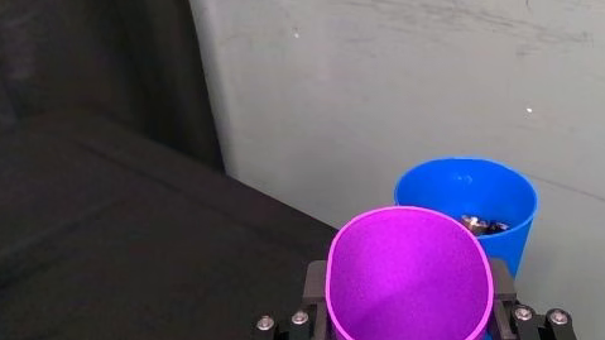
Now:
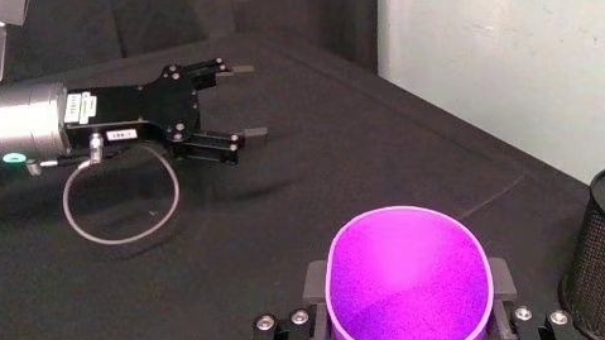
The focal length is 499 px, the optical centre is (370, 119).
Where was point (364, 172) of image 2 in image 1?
[145, 301]
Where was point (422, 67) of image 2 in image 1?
[262, 123]
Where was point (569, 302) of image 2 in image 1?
out of view
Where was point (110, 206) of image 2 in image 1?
out of view
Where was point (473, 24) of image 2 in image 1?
[303, 74]
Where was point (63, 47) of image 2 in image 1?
out of view
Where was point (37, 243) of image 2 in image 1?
out of view
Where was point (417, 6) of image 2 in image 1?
[245, 60]
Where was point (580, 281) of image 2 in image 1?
out of view
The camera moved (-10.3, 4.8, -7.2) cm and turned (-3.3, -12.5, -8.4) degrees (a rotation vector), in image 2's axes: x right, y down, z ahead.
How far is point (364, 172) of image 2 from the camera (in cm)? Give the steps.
Match in image 1: (145, 301)
Lens distortion: small
Corrected for the turn = (145, 301) rotated by (3.3, 12.5, 8.4) degrees = (249, 233)
Shift in x = 249 − 364 = -115 px
Pixels from centre = 249 − 370 = -121 px
Depth = (focal length × move right − pixels from centre × move ahead) ÷ shift = (499 × (-10.3) − (-121) × (-7.2)) ÷ (-115) = (-5139.7 − 871.2) ÷ (-115) = -6010.9 ÷ (-115) = 52.3 cm
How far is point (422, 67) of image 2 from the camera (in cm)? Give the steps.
Match in image 1: (262, 123)
Lens distortion: small
Corrected for the turn = (262, 123) rotated by (3.3, 12.5, 8.4) degrees = (375, 87)
Shift in x = 375 − 422 = -47 px
Pixels from centre = 375 − 370 = 5 px
Depth = (focal length × move right − pixels from centre × move ahead) ÷ shift = (499 × (-10.3) − 5 × (-7.2)) ÷ (-47) = (-5139.7 − (-36)) ÷ (-47) = -5103.7 ÷ (-47) = 108.6 cm
